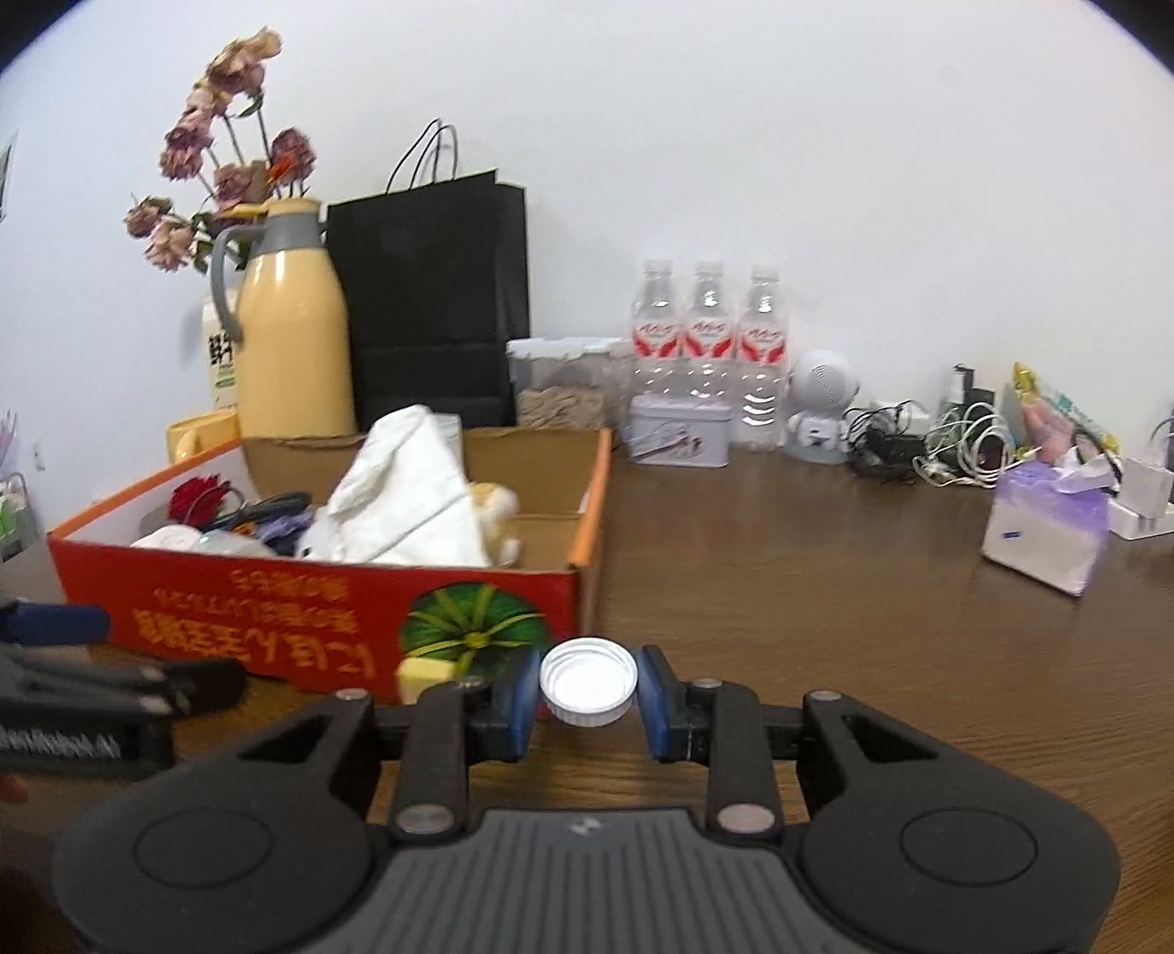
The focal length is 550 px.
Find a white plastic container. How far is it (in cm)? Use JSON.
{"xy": [674, 432], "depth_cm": 55.2}
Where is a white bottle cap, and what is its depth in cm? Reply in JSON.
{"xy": [588, 674], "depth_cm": 13.3}
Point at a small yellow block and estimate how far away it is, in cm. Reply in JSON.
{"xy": [409, 677], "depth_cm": 19.1}
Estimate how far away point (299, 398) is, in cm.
50.5
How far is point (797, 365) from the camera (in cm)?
58.8
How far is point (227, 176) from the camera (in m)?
0.43
